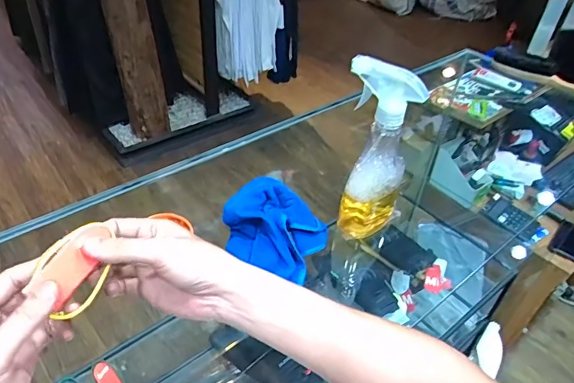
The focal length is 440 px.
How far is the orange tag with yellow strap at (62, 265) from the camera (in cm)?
34.6
